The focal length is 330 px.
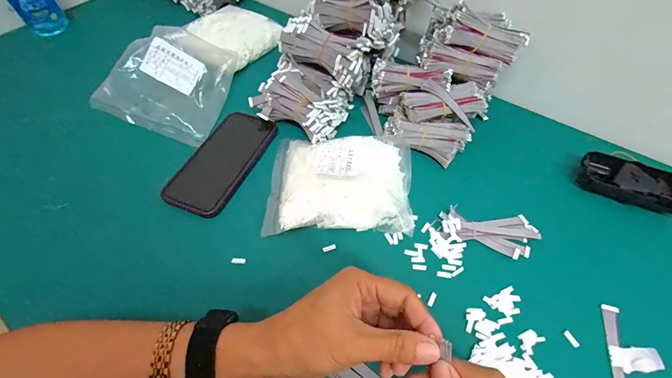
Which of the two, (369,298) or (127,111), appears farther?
(127,111)

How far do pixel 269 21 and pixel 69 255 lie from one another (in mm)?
793

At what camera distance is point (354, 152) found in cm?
38.7

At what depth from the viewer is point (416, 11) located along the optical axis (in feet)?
1.687

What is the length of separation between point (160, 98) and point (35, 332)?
0.335 m

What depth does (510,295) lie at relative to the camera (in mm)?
318

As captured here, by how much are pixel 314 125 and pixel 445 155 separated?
16.6cm

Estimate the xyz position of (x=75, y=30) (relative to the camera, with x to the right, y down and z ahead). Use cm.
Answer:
(-53.5, -32.7, 67.0)

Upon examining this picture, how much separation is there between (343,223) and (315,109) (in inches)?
5.74

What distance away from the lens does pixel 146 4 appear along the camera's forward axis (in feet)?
2.333

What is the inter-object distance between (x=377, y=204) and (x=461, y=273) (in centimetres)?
11.2

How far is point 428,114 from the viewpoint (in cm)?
40.7

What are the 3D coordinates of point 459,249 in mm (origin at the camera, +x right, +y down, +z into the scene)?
(131, 65, 347)

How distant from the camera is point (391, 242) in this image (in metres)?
0.354

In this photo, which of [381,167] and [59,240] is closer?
[381,167]

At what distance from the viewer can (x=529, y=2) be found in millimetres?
422

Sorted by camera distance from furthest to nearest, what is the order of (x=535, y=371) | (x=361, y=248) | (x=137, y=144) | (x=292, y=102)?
1. (x=137, y=144)
2. (x=292, y=102)
3. (x=361, y=248)
4. (x=535, y=371)

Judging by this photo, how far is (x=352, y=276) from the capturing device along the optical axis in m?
0.238

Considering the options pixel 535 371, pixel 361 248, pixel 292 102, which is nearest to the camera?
pixel 535 371

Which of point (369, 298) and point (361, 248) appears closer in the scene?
point (369, 298)

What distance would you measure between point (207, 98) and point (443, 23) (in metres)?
0.337

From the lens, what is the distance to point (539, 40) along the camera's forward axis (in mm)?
427

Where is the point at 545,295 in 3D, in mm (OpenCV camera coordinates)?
(205, 104, 319)
